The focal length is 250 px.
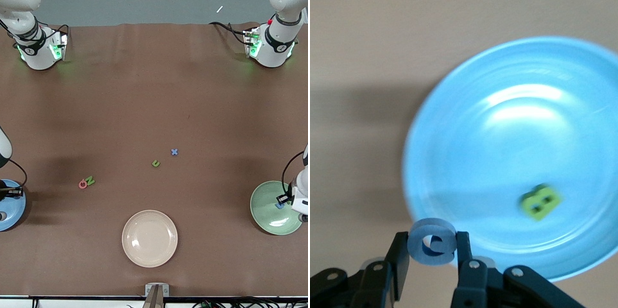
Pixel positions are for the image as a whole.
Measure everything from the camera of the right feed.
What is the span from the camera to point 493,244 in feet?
0.73

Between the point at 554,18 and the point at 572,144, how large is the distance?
9.8cm

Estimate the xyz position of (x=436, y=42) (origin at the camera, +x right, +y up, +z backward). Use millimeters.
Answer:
(-21, 85, -188)

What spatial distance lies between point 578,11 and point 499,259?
20.8 centimetres

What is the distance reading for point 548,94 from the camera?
0.20 meters

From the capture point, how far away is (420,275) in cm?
23.8

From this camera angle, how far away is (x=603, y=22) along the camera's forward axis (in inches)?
7.48

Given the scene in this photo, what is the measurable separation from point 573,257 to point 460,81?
175mm

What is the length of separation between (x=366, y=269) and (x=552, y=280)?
170mm

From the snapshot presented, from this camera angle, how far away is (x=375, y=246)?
0.750 feet

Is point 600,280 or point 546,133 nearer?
point 546,133

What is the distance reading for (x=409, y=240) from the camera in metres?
0.15

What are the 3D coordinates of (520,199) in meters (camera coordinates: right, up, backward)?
(0.048, -0.040, -0.217)

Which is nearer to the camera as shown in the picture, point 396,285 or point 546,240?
point 396,285

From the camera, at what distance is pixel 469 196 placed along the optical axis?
0.697ft

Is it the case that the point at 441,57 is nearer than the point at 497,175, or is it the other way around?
the point at 441,57

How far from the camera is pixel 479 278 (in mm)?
106

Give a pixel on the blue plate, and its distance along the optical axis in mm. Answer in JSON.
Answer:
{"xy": [575, 134], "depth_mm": 206}
